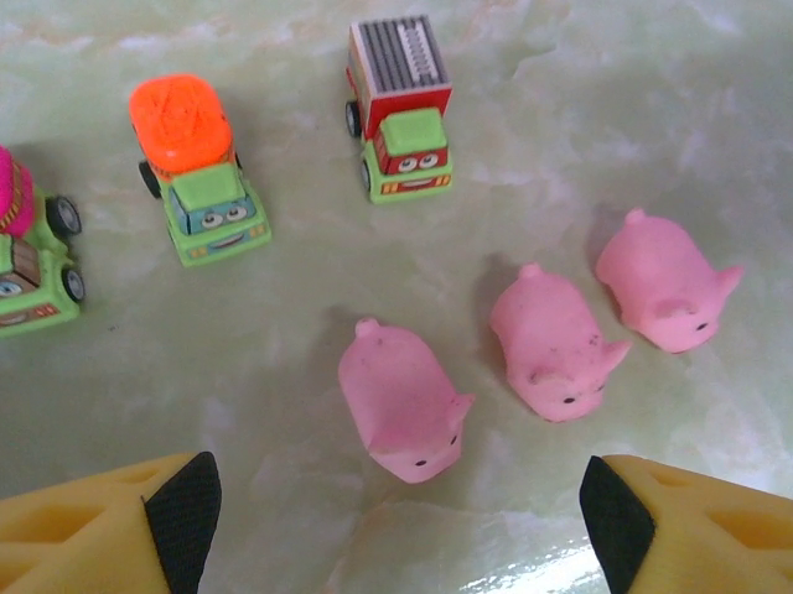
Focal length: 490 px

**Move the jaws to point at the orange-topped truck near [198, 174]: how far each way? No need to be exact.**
Left by 6 cm, then up by 4 cm

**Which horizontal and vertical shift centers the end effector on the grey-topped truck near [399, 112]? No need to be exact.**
Left by 0 cm, then up by 5 cm

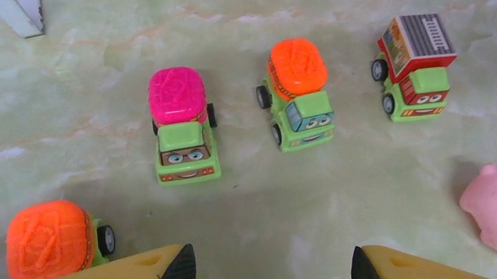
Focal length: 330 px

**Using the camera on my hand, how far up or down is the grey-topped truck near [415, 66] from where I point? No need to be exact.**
Up by 2 cm

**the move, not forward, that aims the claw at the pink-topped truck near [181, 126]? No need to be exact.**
Left by 4 cm, then up by 1 cm

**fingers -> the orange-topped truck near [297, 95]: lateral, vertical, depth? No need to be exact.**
Right by 1 cm, then up by 1 cm, then forward by 8 cm

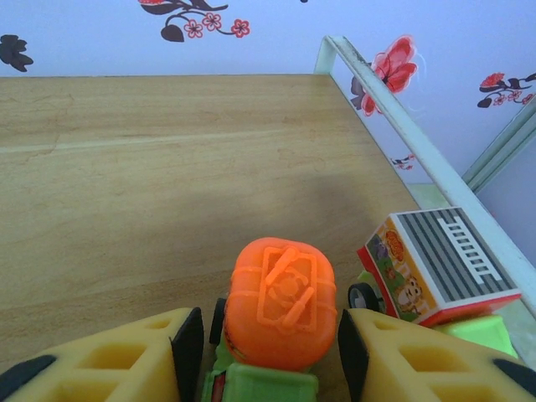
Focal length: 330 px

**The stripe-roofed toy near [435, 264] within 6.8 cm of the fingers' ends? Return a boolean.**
True

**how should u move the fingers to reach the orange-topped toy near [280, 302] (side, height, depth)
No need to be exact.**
Right by 0 cm, then up by 2 cm, then back by 2 cm

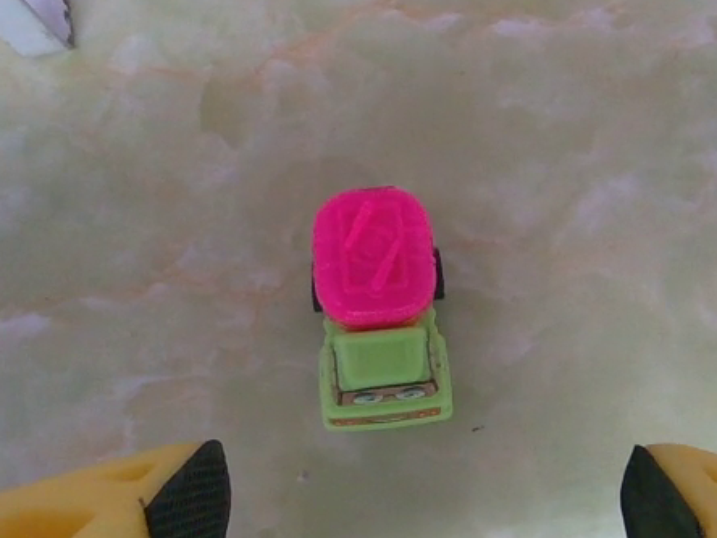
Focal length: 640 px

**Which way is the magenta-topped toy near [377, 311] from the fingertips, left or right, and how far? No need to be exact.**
Left by 1 cm

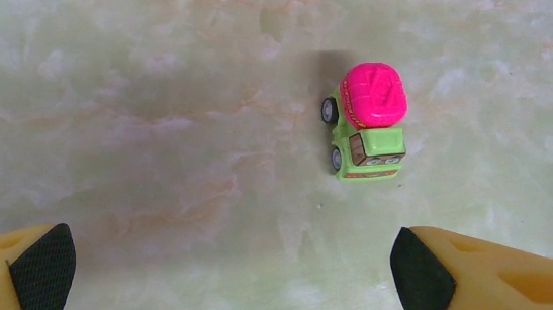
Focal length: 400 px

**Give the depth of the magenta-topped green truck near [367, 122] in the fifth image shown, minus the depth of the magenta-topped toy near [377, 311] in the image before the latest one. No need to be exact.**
4 cm

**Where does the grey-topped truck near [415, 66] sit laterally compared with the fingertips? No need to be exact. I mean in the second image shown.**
Right by 7 cm

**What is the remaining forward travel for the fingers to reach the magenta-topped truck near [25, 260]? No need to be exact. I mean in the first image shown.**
~5 cm

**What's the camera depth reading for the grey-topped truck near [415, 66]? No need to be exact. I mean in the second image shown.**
~17 cm

